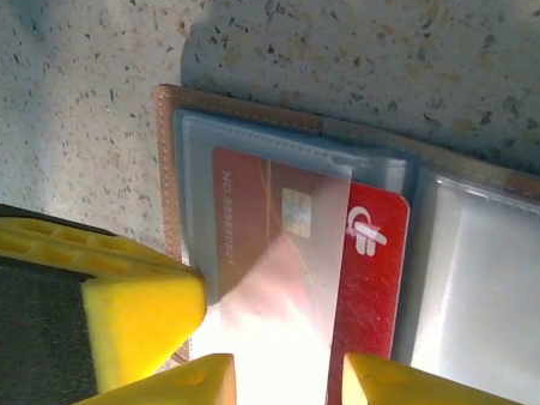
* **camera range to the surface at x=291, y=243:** 11.0 cm
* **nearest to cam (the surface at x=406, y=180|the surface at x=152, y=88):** the surface at x=406, y=180
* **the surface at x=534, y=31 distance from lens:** 7.7 cm
